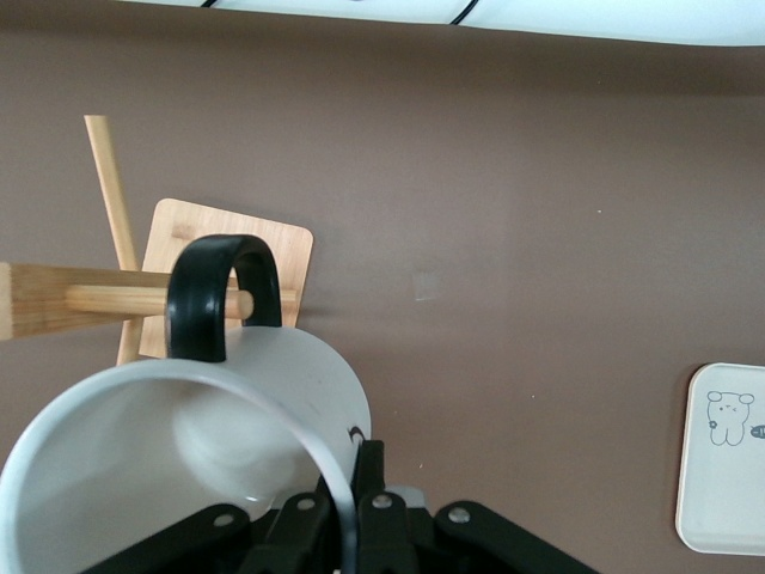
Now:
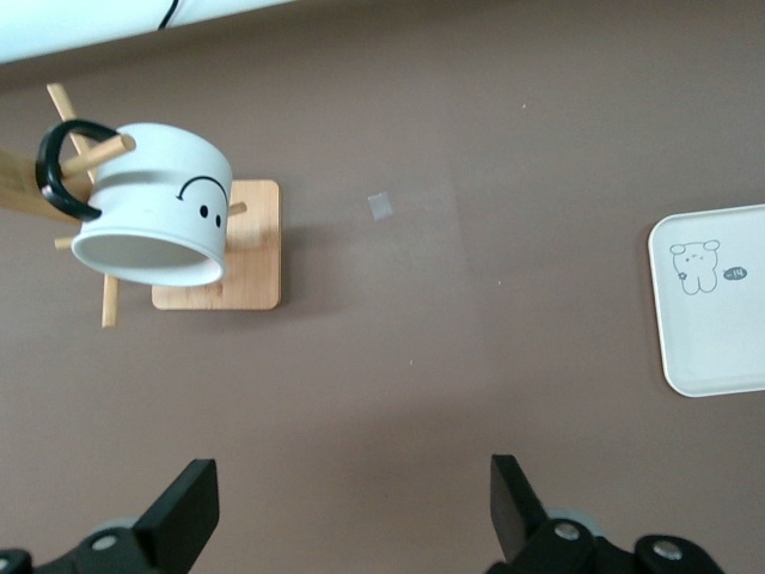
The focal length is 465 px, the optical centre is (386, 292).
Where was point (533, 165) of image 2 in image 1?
[596, 277]
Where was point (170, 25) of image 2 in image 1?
[218, 6]
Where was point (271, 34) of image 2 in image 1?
[341, 52]
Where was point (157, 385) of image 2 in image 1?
hidden
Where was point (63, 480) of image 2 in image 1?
out of view
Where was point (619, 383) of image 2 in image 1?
[629, 523]
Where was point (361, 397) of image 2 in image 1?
hidden
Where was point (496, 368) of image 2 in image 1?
[510, 488]
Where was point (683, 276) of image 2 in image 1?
[713, 425]
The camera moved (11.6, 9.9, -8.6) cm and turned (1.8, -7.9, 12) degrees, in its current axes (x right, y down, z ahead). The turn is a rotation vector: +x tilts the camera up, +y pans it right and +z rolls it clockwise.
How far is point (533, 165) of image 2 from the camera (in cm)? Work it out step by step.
Same point in image 1: (596, 277)
Lens distortion: small
Without the rotation = (596, 277) rotated by (-1.8, 7.9, -12) degrees = (671, 237)
Shift in x = 671 - 533 = 138 px
Pixels from centre = 671 - 386 = 285 px
Depth = (focal length * move right - pixels from centre * move ahead) / shift = (465 * 11.6 - 285 * (-8.6)) / 138 = (5394 - (-2451)) / 138 = 7845 / 138 = 56.8 cm
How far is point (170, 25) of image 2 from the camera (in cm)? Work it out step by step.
Same point in image 1: (218, 6)
Lens distortion: small
Without the rotation = (218, 6) rotated by (-1.8, 7.9, -12) degrees = (239, 70)
Shift in x = 239 - 170 = 69 px
Pixels from centre = 239 - 386 = -147 px
Depth = (focal length * move right - pixels from centre * move ahead) / shift = (465 * 11.6 - (-147) * (-8.6)) / 69 = (5394 - 1264.2) / 69 = 4129.8 / 69 = 59.9 cm
